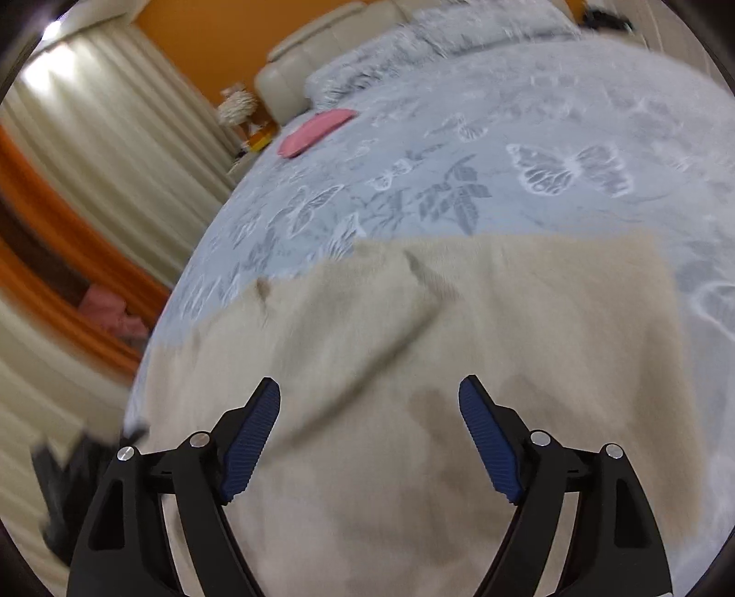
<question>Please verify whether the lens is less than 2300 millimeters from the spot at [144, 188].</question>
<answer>Yes</answer>
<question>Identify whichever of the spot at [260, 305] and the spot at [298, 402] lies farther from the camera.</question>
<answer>Looks like the spot at [260, 305].</answer>
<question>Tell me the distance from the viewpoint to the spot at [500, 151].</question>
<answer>Looks like 263 millimeters.</answer>
